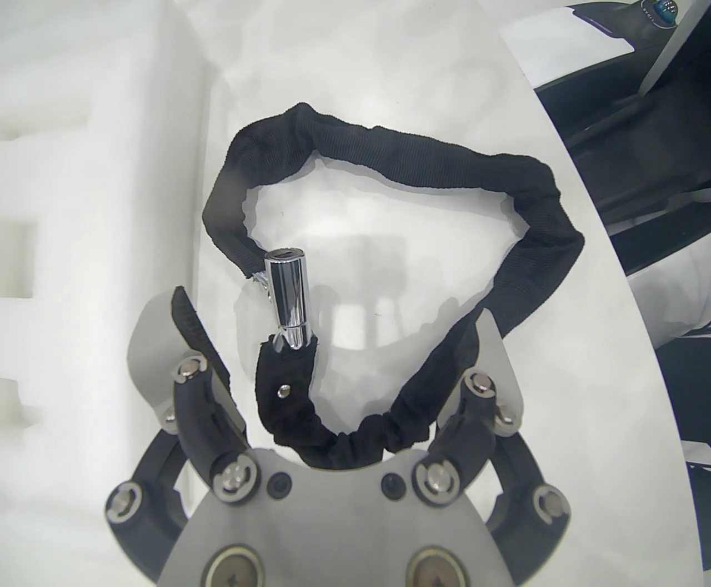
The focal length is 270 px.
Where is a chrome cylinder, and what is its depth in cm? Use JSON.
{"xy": [285, 269], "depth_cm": 11.8}
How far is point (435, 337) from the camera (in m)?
0.15
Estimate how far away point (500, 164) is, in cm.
13.7
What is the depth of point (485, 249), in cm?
15.3
